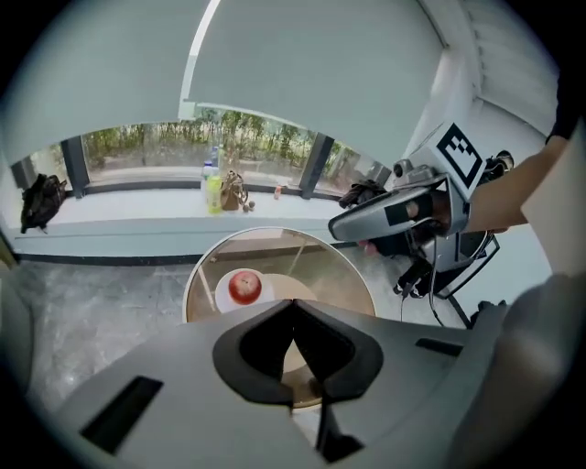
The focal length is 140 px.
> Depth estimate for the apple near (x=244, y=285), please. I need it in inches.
Close to 12.1 inches.
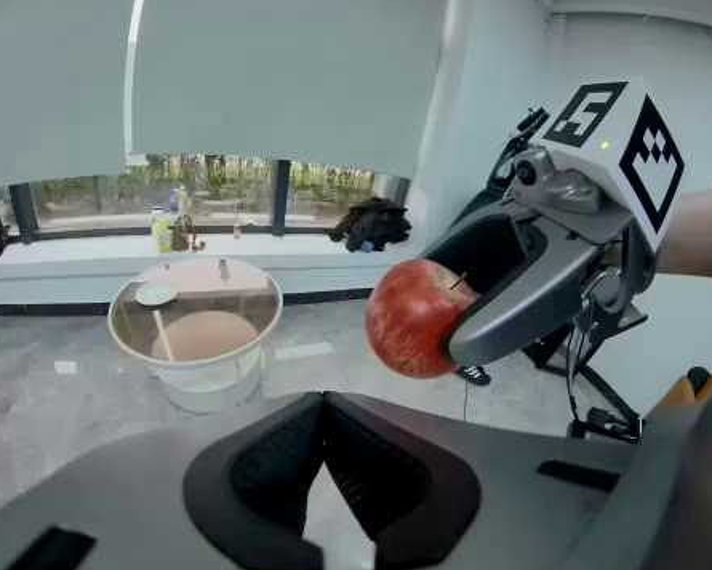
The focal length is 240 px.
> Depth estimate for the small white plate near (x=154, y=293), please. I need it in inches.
Close to 29.0 inches.
